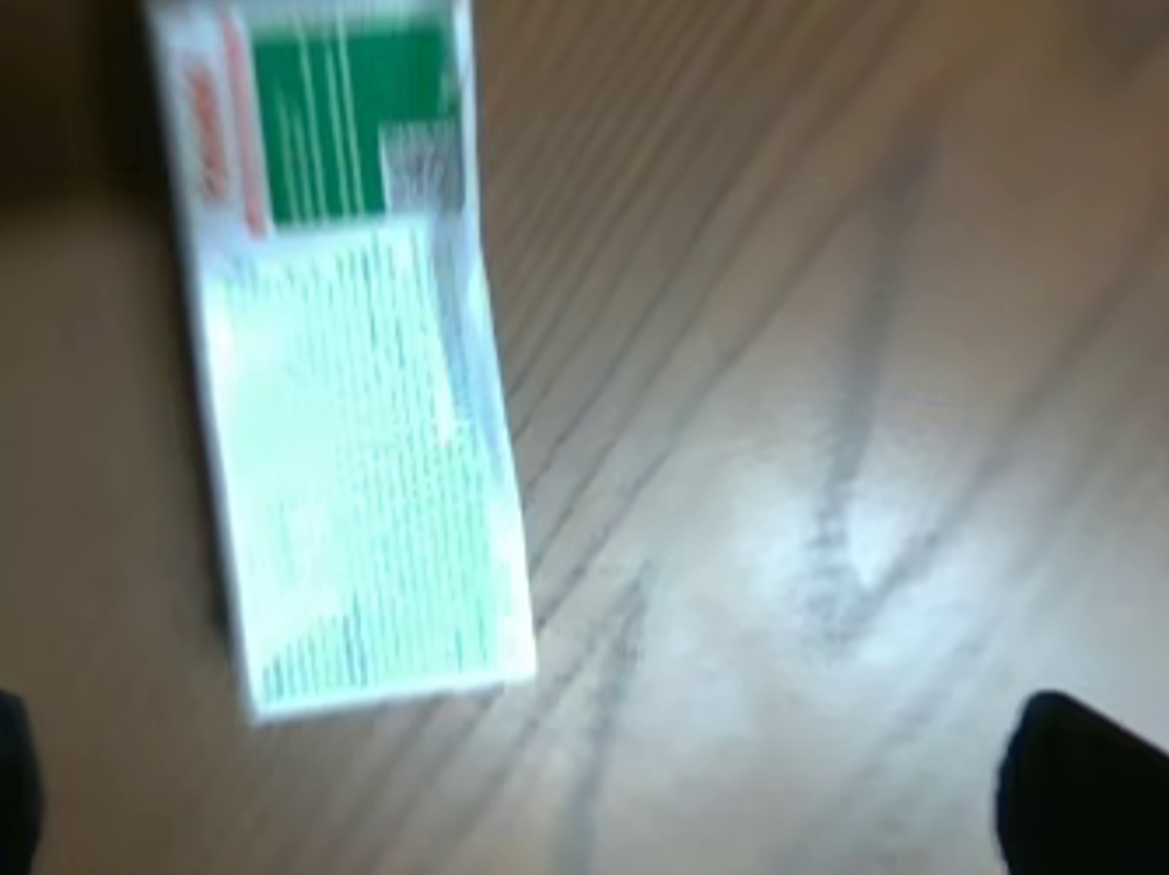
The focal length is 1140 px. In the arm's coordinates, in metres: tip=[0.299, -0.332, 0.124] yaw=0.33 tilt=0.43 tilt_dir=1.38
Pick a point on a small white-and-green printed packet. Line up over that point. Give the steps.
Small white-and-green printed packet: pixel (348, 334)
Spot straight below the gripper: (373, 497)
Offset right in the image ≈ -0.004 m
Offset up in the image ≈ 0.028 m
Image right, in the arm's axes = (cos(yaw), sin(yaw)) = (cos(0.33), sin(0.33)) = (0.946, 0.324)
Image up, in the arm's axes = (-sin(yaw), cos(yaw)) = (-0.324, 0.946)
Move = offset right × image right + offset up × image up = -0.004 × (0.946, 0.324) + 0.028 × (-0.324, 0.946) = (-0.013, 0.025) m
New position = tip + move = (0.299, -0.332) + (-0.013, 0.025) = (0.286, -0.307) m
Length of the move = √((-0.013)² + 0.025²) = 0.028 m
Lined up before moving (within 0.02 m)? 0.028 ≥ 0.02, so no
